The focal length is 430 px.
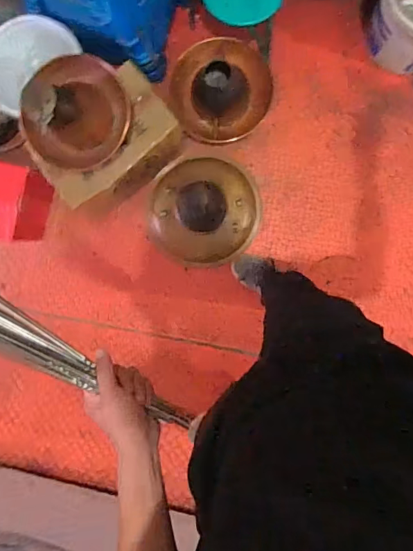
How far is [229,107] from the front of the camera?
136.2cm

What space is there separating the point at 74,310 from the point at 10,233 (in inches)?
14.30

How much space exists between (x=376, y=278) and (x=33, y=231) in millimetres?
1238

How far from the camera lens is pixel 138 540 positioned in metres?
0.54

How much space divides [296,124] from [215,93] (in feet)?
1.14

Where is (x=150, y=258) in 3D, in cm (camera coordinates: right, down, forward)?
(-19.6, -7.1, 149.2)

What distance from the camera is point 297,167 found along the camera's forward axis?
1510 mm

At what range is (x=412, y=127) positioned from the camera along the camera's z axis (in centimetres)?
149.2

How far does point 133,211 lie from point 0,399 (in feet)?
3.17

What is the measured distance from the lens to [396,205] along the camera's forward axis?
4.971 ft

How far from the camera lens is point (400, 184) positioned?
1511 mm

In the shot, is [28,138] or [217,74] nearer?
[28,138]

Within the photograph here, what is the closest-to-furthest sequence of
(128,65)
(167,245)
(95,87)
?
(95,87) → (128,65) → (167,245)

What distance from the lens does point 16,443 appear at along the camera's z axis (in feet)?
5.64

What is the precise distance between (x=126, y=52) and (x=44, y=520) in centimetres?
162.6

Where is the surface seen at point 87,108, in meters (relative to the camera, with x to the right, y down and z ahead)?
(-0.328, -0.463, 1.119)

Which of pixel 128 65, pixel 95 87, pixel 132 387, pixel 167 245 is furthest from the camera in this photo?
pixel 167 245

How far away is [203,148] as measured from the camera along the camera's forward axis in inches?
58.88

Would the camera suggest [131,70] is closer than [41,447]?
Yes

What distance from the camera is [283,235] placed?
1.55m

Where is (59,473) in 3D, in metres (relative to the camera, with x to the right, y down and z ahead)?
(-0.527, 0.686, 1.656)

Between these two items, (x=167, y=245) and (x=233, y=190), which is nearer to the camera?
(x=233, y=190)

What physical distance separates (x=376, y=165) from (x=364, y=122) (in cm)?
17.2
